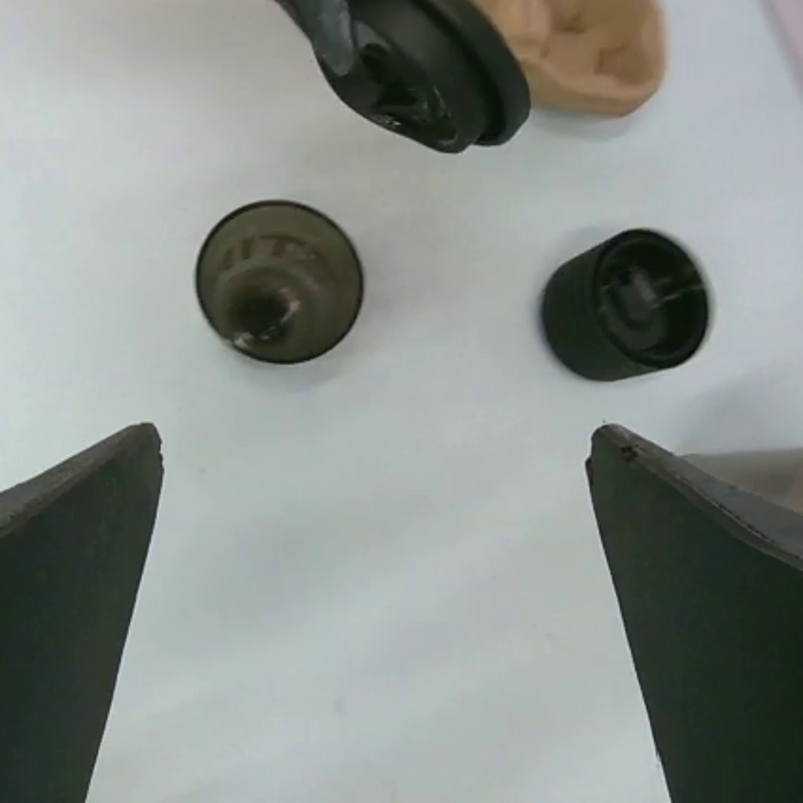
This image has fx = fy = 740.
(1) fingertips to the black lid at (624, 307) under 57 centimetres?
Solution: yes
